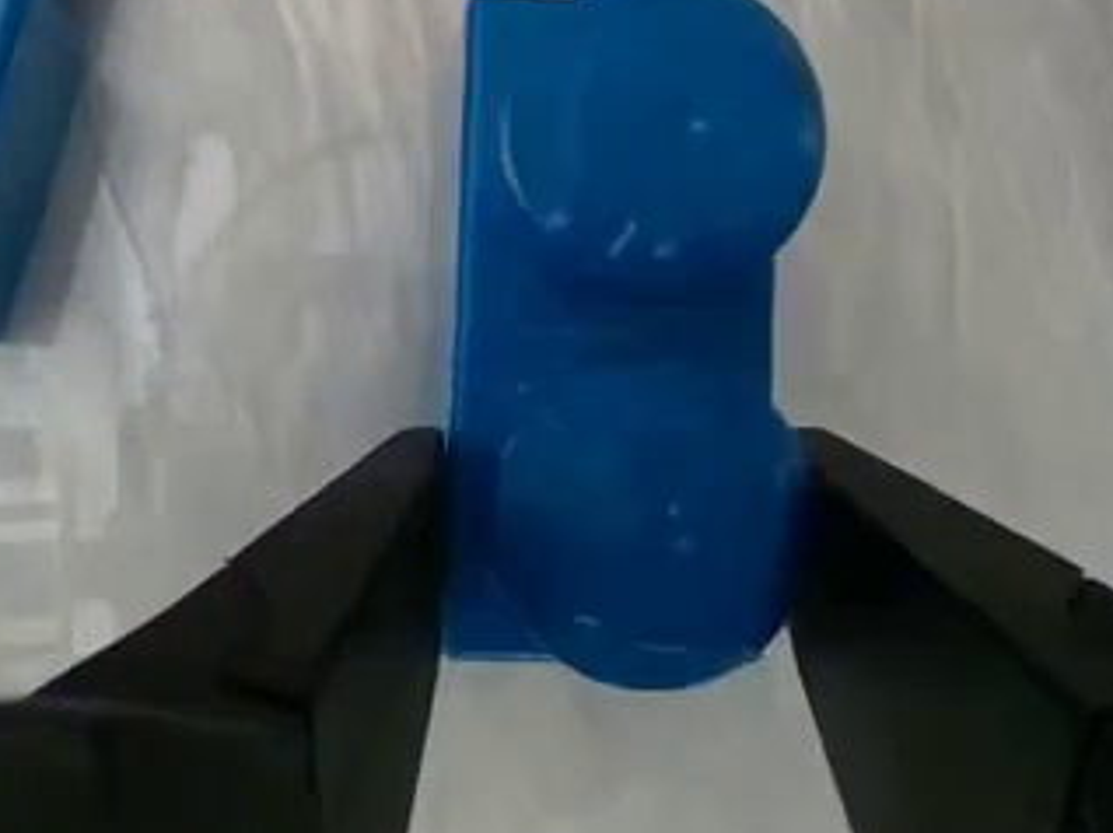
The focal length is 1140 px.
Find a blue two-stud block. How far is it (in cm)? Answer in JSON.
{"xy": [621, 330], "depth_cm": 9.8}
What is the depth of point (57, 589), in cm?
13.6
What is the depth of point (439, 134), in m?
0.147
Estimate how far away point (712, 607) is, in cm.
8.3
